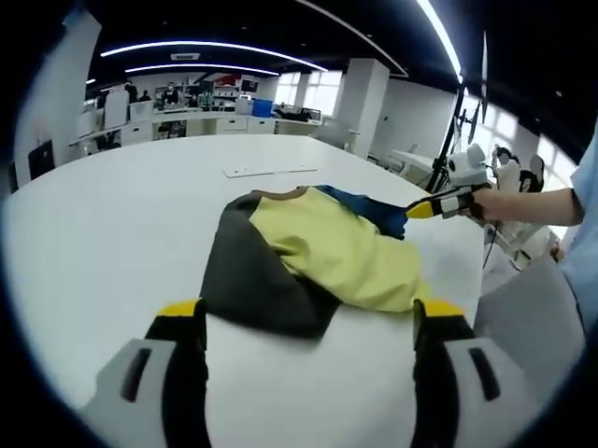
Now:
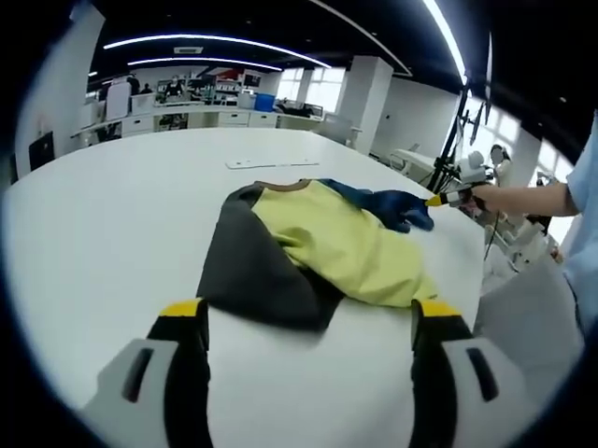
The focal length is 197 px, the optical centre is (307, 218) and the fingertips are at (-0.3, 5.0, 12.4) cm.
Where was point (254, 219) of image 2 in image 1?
[251, 229]
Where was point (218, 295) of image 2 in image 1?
[216, 304]
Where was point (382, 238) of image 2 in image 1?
[379, 244]
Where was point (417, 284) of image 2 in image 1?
[413, 289]
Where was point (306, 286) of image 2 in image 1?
[303, 294]
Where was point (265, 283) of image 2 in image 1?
[262, 292]
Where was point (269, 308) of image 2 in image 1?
[267, 316]
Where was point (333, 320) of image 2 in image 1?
[330, 326]
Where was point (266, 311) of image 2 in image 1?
[264, 318]
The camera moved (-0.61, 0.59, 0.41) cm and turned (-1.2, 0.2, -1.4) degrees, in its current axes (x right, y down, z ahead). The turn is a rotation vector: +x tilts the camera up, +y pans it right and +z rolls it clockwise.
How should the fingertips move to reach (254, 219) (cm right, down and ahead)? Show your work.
Same point in image 1: (251, 229)
Lens distortion: small
With the camera's turn undone = (251, 229) rotated by (1.2, -0.2, 1.4) degrees = (250, 223)
Disparity in x = 250 - 254 = -4 px, too small to triangulate
Depth ≈ 22.1 cm
Right of the camera ≈ -6.1 cm
Down from the camera ≈ 0.1 cm
Offset = (right, down, depth) - fingertips = (-6.1, 0.1, 22.1) - (-0.3, 5.0, 12.4) = (-5.8, -4.9, 9.7) cm
Between the fingers? no
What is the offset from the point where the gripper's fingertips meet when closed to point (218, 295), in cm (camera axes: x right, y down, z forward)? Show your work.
Same point in image 1: (216, 304)
Lens distortion: too large to triangulate
Depth ≈ 16.4 cm
Right of the camera ≈ -8.5 cm
Down from the camera ≈ 7.3 cm
Offset = (right, down, depth) - fingertips = (-8.5, 7.3, 16.4) - (-0.3, 5.0, 12.4) = (-8.2, 2.3, 4.0) cm
Between the fingers? no
